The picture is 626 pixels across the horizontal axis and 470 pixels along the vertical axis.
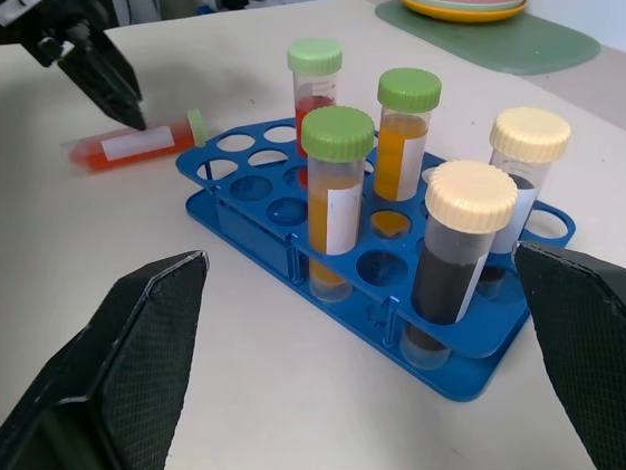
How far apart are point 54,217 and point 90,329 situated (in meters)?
0.307

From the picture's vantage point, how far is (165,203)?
33.9 centimetres

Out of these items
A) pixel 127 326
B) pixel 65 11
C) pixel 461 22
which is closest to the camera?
pixel 127 326

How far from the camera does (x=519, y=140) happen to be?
204mm

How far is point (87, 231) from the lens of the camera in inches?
12.41

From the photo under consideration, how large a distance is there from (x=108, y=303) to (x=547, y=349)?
0.270ft

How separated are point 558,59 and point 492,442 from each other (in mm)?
539

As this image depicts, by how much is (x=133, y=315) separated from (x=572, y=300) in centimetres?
7.5

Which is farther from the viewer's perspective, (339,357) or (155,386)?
(339,357)

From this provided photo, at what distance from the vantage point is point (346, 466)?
0.655 feet

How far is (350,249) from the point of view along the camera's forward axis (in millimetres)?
246

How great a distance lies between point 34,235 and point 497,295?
31.0 cm

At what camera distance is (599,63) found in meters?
0.561

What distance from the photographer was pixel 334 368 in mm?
238

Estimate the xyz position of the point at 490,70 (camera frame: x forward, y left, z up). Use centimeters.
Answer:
(53.6, -22.0, 20.4)

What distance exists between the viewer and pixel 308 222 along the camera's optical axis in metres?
0.245

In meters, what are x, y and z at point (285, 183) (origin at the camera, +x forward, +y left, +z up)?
(0.289, 0.018, 0.034)

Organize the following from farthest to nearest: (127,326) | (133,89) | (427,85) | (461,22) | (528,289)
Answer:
1. (461,22)
2. (133,89)
3. (427,85)
4. (528,289)
5. (127,326)

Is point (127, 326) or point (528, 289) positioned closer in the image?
point (127, 326)

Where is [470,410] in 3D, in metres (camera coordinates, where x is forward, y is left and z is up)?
(0.219, -0.080, -0.089)

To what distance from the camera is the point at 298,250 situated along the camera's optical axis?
25.7 centimetres

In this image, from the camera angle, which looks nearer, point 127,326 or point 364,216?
point 127,326
